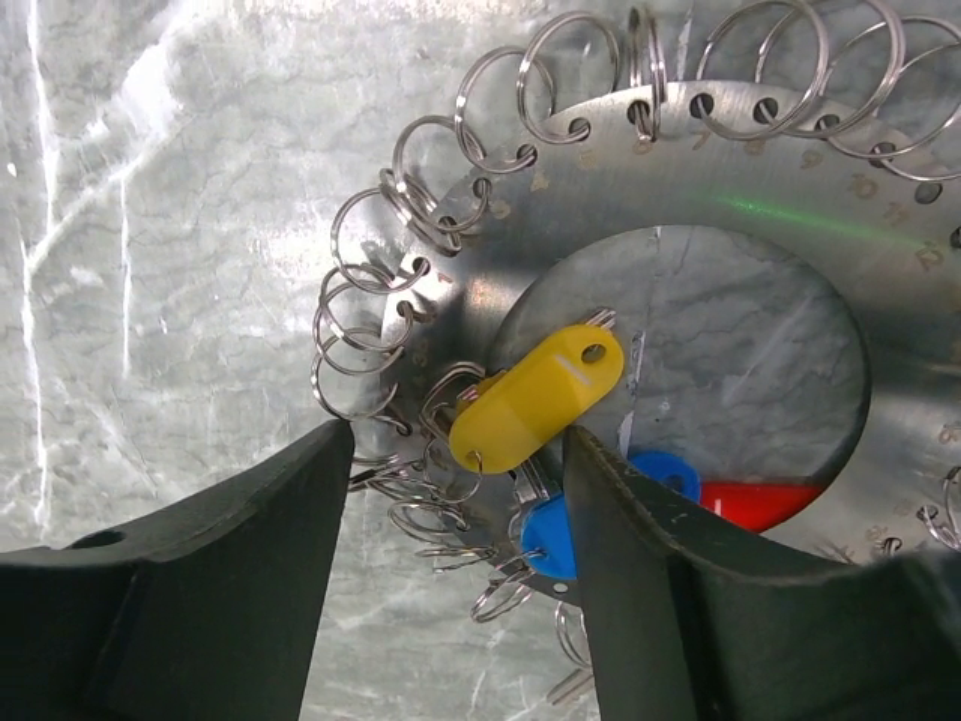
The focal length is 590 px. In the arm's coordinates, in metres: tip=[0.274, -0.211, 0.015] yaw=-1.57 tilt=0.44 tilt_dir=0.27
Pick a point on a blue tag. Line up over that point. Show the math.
Blue tag: pixel (545, 532)
Where the gripper would land: (455, 434)
Offset right in the image: about 0.025 m
Offset up in the image: about -0.028 m
Image right, in the arm's axes = (cos(yaw), sin(yaw)) = (cos(-1.57), sin(-1.57)) = (0.001, -1.000)
Image up, in the arm's axes = (-sin(yaw), cos(yaw)) = (1.000, 0.001)
Move = offset right * image right + offset up * image up = 0.025 * (0.001, -1.000) + (-0.028) * (1.000, 0.001) = (-0.028, -0.025) m
New position = tip + move = (0.274, -0.211) + (-0.028, -0.025) = (0.246, -0.236) m
Distance to move = sqrt((-0.028)^2 + (-0.025)^2) = 0.038 m
Lined up before moving (within 0.02 m)? 0.038 >= 0.02, so no
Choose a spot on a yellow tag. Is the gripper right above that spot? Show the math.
Yellow tag: pixel (575, 367)
Where the gripper would land: (455, 434)
Offset right in the image: about 0.029 m
Offset up in the image: about 0.023 m
Image right, in the arm's axes = (cos(yaw), sin(yaw)) = (cos(-1.57), sin(-1.57)) = (0.001, -1.000)
Image up, in the arm's axes = (-sin(yaw), cos(yaw)) = (1.000, 0.001)
Move = offset right * image right + offset up * image up = 0.029 * (0.001, -1.000) + 0.023 * (1.000, 0.001) = (0.023, -0.029) m
New position = tip + move = (0.274, -0.211) + (0.023, -0.029) = (0.297, -0.240) m
Distance to move = sqrt(0.023^2 + (-0.029)^2) = 0.037 m
Lined up (within 0.02 m)? 0.037 >= 0.02, so no
